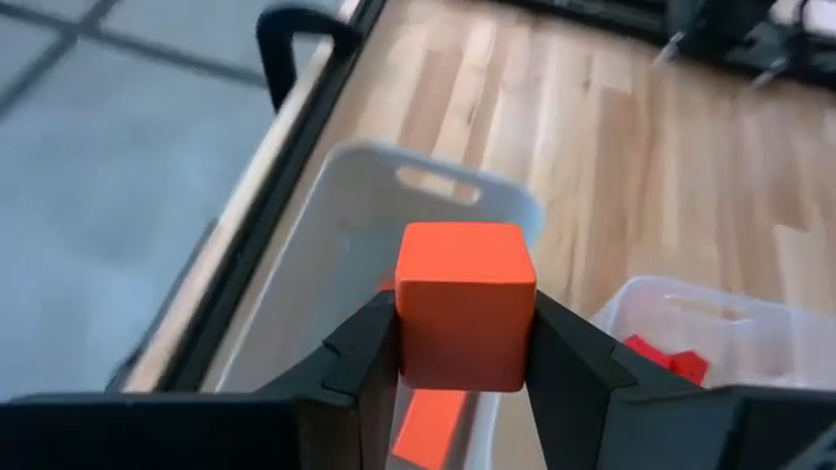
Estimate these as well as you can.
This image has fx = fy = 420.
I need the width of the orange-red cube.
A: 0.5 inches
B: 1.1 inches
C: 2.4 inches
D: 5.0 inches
B: 1.1 inches
